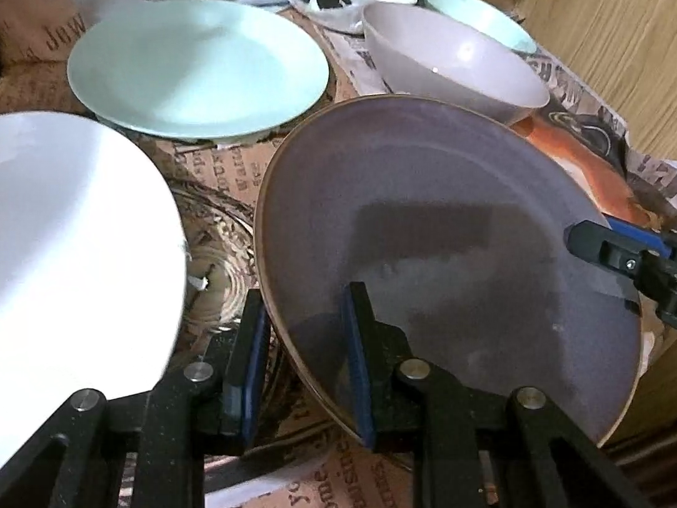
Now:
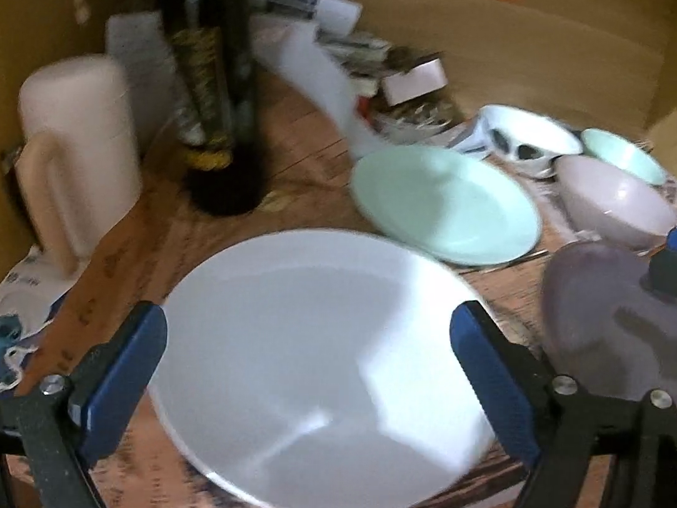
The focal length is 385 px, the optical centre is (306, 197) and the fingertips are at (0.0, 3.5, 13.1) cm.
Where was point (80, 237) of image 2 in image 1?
out of view
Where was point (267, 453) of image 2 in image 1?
out of view
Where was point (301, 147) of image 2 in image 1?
[25, 20]
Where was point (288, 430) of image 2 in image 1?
out of view
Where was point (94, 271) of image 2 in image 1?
out of view
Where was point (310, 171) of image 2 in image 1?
[34, 46]
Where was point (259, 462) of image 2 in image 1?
out of view
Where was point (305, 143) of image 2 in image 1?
[29, 14]
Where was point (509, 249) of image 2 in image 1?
[272, 116]
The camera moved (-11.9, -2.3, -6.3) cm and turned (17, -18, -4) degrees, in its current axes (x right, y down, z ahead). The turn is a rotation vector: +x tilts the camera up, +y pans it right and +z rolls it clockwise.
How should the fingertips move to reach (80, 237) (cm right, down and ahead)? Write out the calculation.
In image 1: out of view, so can't triangulate
Depth: about 24.8 cm
Right of the camera: about -16.7 cm
Down from the camera: about 2.9 cm
Offset = (right, down, depth) - fingertips = (-16.7, 2.9, 24.8) - (0.0, 3.5, 13.1) = (-16.7, -0.6, 11.7) cm
Between the fingers? no
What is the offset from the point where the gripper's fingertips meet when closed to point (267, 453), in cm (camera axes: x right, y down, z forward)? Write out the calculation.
In image 1: out of view, so can't triangulate
Depth: about 15.0 cm
Right of the camera: about -1.9 cm
Down from the camera: about 12.0 cm
Offset = (right, down, depth) - fingertips = (-1.9, 12.0, 15.0) - (0.0, 3.5, 13.1) = (-1.9, 8.5, 1.9) cm
Between the fingers? no
